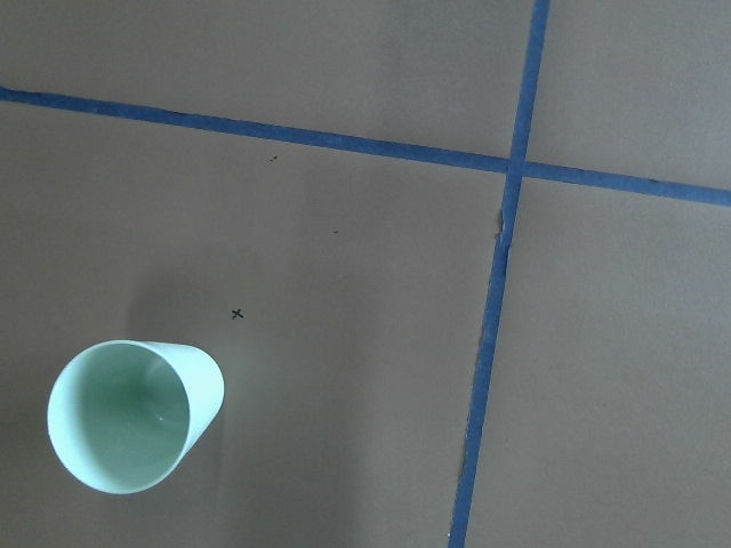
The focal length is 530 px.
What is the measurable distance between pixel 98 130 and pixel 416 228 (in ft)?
0.742

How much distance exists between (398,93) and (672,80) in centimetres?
17.8

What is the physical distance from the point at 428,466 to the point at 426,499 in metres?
0.021

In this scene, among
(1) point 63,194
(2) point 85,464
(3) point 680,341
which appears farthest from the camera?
(1) point 63,194

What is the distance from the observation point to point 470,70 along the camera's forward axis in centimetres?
34.9

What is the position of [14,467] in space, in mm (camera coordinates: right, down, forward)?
(-237, 131, 353)

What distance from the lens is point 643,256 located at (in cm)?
33.9

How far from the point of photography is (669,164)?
341 mm

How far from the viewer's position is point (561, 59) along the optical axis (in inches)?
13.65

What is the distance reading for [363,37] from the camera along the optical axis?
0.354 metres

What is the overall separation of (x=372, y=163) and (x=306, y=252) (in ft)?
0.241

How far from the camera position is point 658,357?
0.336m

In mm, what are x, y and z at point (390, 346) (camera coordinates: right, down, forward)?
(15, 49, 345)

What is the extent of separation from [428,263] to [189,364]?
16.0 cm

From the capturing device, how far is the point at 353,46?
1.161ft

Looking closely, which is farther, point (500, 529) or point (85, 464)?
point (500, 529)

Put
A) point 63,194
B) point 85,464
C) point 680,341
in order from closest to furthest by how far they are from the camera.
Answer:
point 85,464 → point 680,341 → point 63,194

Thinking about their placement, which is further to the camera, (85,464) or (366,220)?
(366,220)

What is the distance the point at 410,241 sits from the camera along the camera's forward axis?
34.7cm

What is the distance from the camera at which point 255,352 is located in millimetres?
349

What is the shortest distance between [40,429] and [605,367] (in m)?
0.375

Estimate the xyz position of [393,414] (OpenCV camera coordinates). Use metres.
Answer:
(0.017, 0.093, 0.343)
